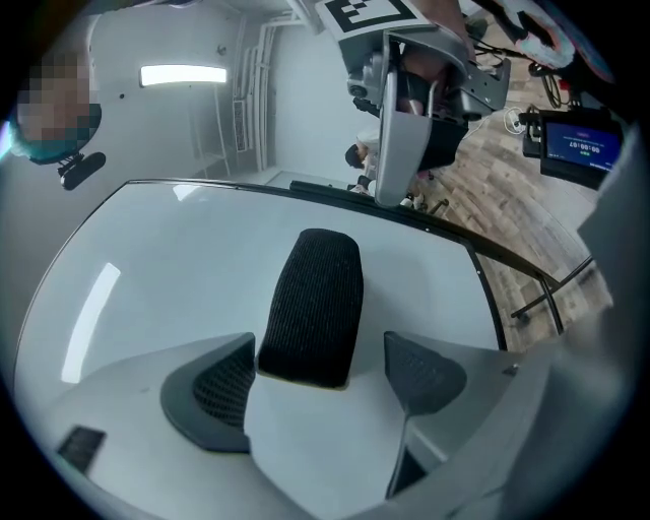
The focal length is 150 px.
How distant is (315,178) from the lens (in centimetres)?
285.9

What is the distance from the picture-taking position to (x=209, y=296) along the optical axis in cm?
11.1

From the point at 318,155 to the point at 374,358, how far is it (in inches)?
130.07

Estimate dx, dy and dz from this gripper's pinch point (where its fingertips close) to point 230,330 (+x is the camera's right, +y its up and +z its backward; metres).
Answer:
(-0.088, -0.008, -0.001)

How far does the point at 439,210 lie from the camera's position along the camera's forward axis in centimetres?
131.8

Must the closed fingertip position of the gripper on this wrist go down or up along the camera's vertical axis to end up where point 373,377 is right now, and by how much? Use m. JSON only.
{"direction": "down", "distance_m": 0.032}

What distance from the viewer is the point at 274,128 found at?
2.419 metres

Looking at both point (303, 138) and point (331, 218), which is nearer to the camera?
point (331, 218)

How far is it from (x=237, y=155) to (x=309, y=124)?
1548 mm

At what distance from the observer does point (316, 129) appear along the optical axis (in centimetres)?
233.5

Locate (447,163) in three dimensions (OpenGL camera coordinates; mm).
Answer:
(115, 89, -107)

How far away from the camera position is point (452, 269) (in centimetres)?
17.0

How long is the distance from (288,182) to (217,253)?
2870 mm

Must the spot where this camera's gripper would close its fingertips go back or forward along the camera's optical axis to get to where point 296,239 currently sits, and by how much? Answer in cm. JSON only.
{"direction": "forward", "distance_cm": 5.5}

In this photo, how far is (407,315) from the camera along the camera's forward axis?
0.126 meters

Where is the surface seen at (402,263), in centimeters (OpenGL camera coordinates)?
(9.0, -0.6, -16.5)

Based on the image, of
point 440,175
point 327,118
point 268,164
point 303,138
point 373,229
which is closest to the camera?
point 373,229

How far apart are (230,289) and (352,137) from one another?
10.339 ft

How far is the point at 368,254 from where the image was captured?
6.54 inches

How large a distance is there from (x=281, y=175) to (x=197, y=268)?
3.224 meters

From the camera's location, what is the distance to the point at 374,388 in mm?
86

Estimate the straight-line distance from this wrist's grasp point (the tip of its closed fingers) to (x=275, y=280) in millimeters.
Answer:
64

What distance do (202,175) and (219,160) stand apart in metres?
0.478

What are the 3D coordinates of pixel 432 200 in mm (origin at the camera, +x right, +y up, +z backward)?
(1213, 651, -1461)

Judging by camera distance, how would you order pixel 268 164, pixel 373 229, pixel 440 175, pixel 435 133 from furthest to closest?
pixel 268 164
pixel 440 175
pixel 373 229
pixel 435 133

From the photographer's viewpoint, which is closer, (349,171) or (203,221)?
(203,221)

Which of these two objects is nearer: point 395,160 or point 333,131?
point 395,160
